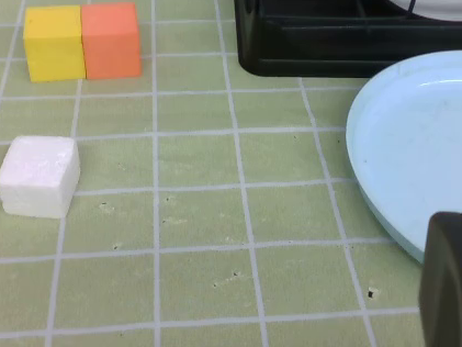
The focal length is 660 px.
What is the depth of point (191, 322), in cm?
32.0
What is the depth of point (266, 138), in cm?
41.8
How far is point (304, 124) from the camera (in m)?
0.429
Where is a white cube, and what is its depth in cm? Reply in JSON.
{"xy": [37, 176], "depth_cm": 35.6}
